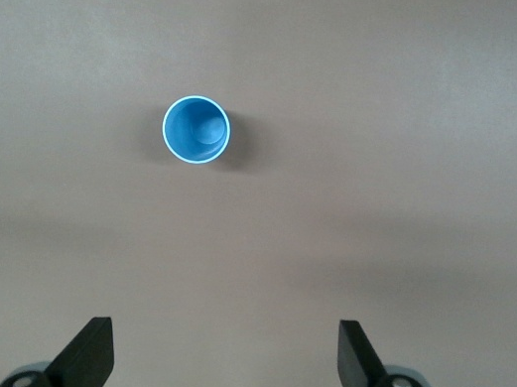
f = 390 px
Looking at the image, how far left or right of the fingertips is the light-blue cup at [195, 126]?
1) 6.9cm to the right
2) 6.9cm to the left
2
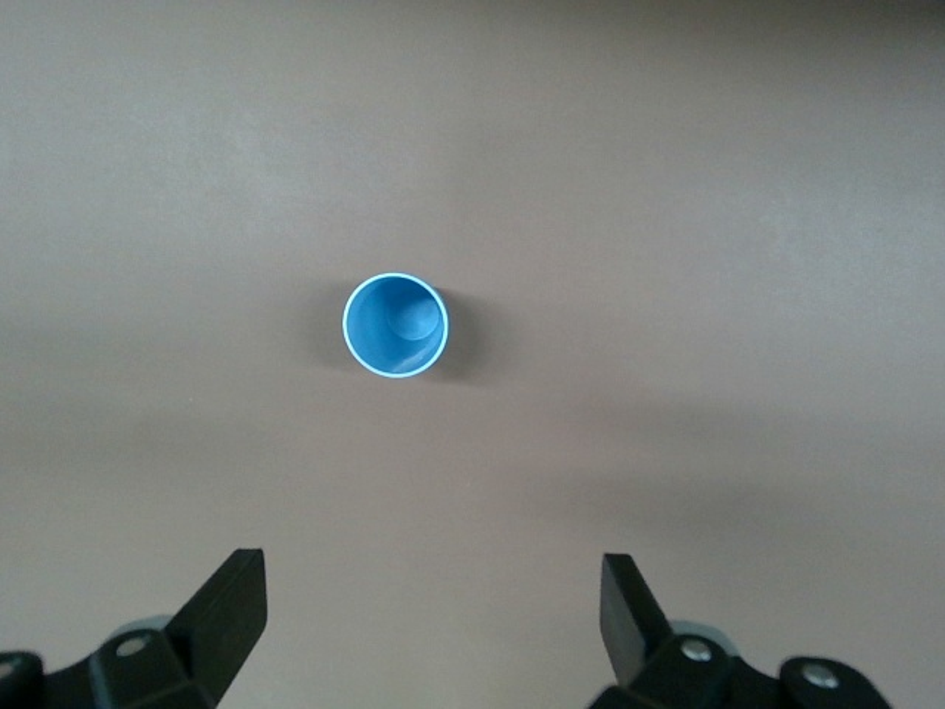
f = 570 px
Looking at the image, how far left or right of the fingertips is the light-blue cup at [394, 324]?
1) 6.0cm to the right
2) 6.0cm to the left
2
